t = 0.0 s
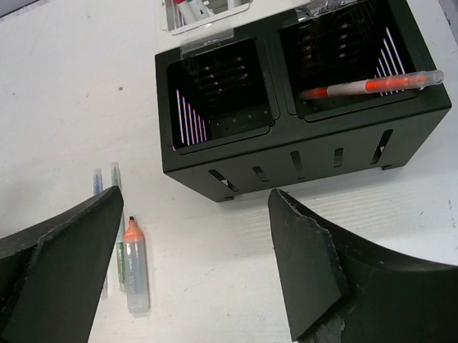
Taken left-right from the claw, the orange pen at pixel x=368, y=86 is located 116 mm right.
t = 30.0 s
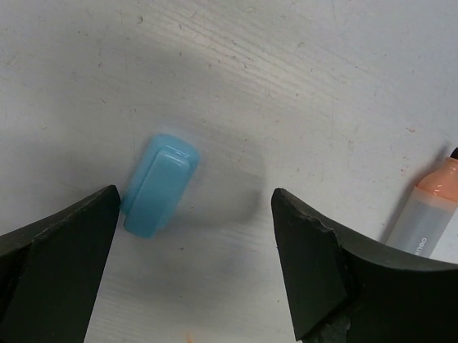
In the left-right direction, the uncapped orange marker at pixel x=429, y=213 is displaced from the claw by 120 mm right.
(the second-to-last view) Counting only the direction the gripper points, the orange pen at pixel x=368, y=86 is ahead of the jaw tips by 98 mm.
